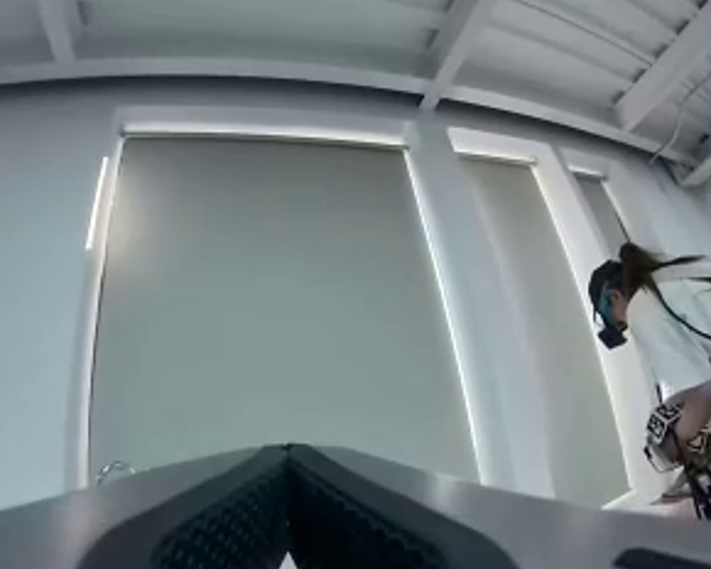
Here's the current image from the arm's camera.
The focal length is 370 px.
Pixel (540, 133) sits 2.20 m from the camera.
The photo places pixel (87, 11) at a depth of 1.14 m.
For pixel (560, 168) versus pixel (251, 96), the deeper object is pixel (560, 168).
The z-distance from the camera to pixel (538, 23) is 1.68 m.
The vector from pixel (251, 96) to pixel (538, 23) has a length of 1.58 m.
